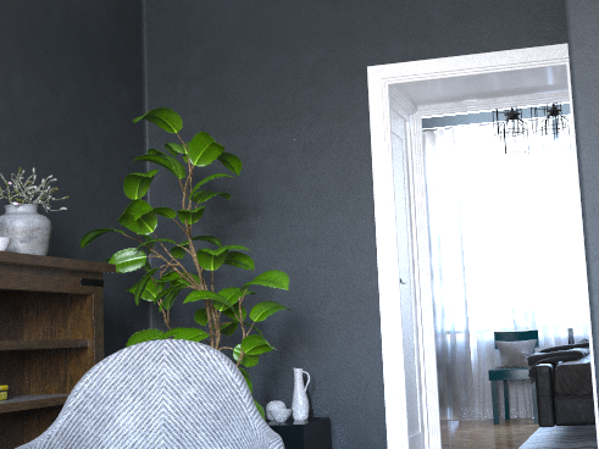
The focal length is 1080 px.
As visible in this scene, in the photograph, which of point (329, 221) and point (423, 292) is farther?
point (423, 292)

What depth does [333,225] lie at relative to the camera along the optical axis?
596 centimetres

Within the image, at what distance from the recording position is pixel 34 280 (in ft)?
14.1

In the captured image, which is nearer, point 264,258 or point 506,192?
point 264,258

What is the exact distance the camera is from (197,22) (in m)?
6.32

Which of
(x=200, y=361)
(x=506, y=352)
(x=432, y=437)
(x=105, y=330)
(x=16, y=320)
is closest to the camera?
(x=200, y=361)

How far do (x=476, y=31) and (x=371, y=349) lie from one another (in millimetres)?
1813

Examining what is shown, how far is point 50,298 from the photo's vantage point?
4869 mm

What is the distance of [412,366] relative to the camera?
642 centimetres

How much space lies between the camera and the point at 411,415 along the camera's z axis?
20.6 ft

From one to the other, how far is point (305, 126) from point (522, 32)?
1300 mm

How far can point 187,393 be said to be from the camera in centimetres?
281

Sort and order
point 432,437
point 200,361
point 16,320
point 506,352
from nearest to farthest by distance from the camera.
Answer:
1. point 200,361
2. point 16,320
3. point 432,437
4. point 506,352

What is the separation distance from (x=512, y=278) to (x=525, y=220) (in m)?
0.56

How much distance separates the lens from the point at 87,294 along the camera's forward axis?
15.6 feet

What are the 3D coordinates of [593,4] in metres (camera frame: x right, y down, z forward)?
(1.25, -0.93, 4.51)

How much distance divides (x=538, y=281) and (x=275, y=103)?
4.72 meters

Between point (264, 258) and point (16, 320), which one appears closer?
point (16, 320)

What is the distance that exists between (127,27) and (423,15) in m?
1.71

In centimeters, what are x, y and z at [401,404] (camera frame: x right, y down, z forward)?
(54, 95, 573)

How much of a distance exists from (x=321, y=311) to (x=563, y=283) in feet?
15.4

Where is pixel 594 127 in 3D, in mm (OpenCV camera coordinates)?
(1233, -405, 4467)

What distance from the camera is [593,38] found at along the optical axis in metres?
4.50
